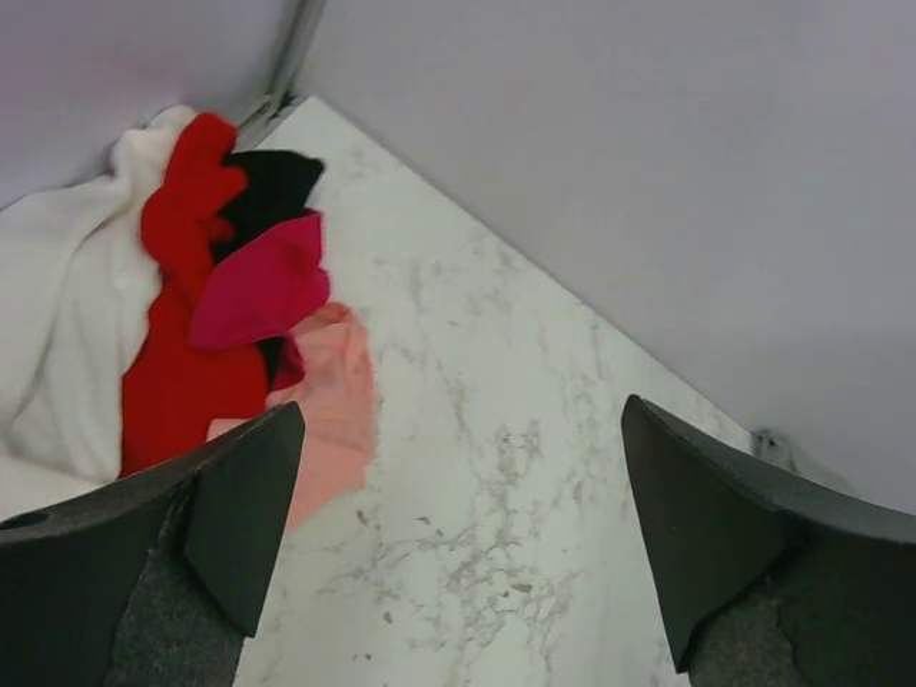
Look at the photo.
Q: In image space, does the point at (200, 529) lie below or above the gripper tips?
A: below
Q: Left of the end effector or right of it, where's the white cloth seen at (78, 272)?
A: left
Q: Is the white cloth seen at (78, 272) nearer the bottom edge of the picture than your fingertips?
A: no
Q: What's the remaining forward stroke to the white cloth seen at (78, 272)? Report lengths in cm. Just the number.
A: 19.4
